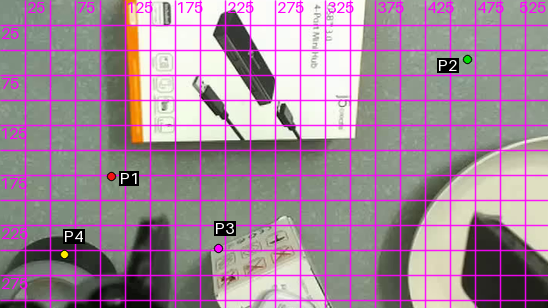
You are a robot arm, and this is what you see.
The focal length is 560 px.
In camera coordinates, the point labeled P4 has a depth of 50.2 centimeters.
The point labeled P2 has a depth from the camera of 54.3 centimeters.
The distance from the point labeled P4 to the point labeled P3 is 15.0 centimeters.
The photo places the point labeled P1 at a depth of 52.6 centimeters.
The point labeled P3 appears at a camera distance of 55.9 centimeters.
